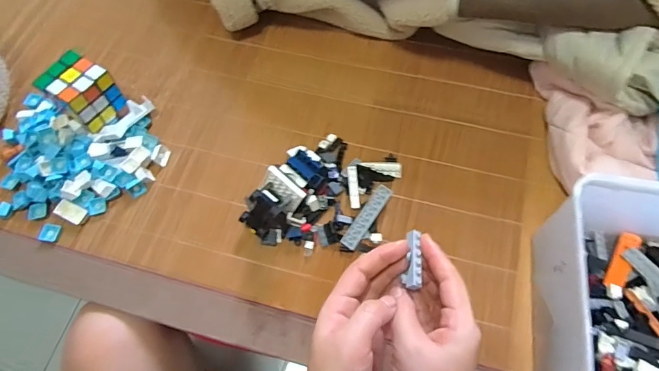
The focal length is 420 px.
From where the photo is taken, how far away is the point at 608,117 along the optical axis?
1.477 feet

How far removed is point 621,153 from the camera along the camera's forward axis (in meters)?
0.45

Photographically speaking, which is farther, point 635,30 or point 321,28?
point 321,28

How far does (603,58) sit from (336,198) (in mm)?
307

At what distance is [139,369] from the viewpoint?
42.3 cm

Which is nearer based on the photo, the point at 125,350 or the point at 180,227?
the point at 125,350

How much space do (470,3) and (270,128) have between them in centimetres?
26.9

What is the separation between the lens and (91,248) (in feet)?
1.53

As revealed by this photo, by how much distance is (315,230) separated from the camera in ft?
1.52

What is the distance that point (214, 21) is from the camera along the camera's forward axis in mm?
599

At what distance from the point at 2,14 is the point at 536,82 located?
2.432ft

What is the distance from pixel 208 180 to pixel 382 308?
0.928ft

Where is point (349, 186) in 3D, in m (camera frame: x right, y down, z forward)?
(0.023, 0.001, 0.473)

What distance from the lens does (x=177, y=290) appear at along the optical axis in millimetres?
435

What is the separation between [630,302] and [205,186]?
0.44 m

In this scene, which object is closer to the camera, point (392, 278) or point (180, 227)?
point (392, 278)

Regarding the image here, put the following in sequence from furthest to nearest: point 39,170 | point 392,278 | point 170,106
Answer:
point 170,106 → point 39,170 → point 392,278

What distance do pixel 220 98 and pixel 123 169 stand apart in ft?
0.48

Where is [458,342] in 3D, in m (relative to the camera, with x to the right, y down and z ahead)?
(0.088, 0.108, 0.287)

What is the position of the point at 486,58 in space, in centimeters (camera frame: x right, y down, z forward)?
(20.7, -16.8, 54.9)

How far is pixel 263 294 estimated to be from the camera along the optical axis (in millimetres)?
444

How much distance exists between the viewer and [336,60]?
22.42 inches

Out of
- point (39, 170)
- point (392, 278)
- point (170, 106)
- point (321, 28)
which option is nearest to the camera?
point (392, 278)
